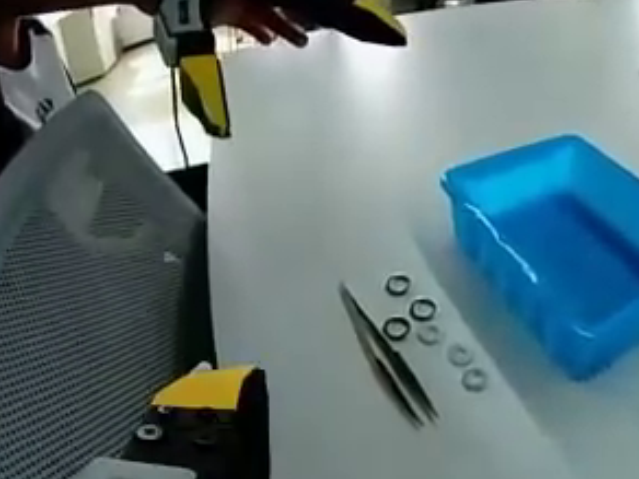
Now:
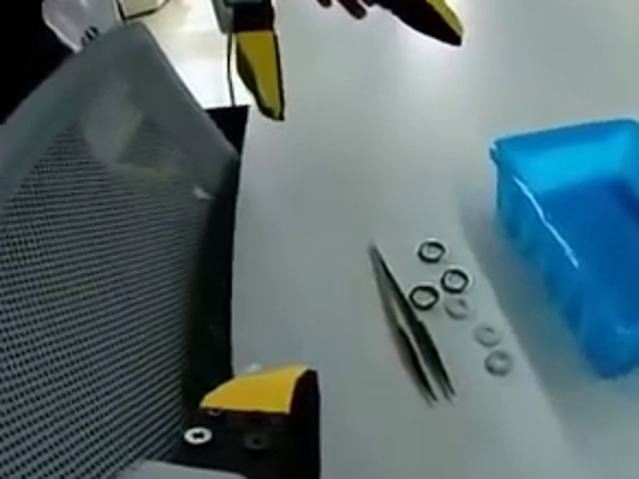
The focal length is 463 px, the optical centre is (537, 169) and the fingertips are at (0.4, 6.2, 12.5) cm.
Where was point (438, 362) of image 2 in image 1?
[417, 387]
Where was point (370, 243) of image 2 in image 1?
[340, 284]
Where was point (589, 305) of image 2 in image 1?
[552, 315]
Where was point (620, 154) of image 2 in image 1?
[566, 169]
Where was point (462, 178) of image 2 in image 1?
[418, 211]
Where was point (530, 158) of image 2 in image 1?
[480, 184]
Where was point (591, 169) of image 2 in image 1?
[540, 187]
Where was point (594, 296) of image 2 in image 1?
[555, 306]
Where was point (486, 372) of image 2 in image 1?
[464, 391]
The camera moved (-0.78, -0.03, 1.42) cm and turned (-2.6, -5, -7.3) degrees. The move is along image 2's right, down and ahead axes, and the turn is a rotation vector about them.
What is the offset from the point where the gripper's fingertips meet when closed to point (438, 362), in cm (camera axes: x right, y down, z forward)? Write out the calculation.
Same point in image 1: (417, 387)
Lens distortion: too large to triangulate
Estimated depth ≈ 22.8 cm
Right of the camera ≈ -5.3 cm
Down from the camera ≈ 10.3 cm
From the fingertips = (right, down, depth) - fingertips = (-5.3, 10.3, 22.8) - (0.4, 6.2, 12.5) = (-5.7, 4.1, 10.3) cm
If I closed now, would that point be between the fingertips? no
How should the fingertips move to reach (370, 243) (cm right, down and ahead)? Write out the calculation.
Same point in image 1: (340, 284)
Lens distortion: too large to triangulate
Estimated depth ≈ 29.0 cm
Right of the camera ≈ -11.0 cm
Down from the camera ≈ 4.9 cm
From the fingertips = (right, down, depth) - fingertips = (-11.0, 4.9, 29.0) - (0.4, 6.2, 12.5) = (-11.4, -1.3, 16.5) cm
If I closed now, would that point be between the fingertips? no
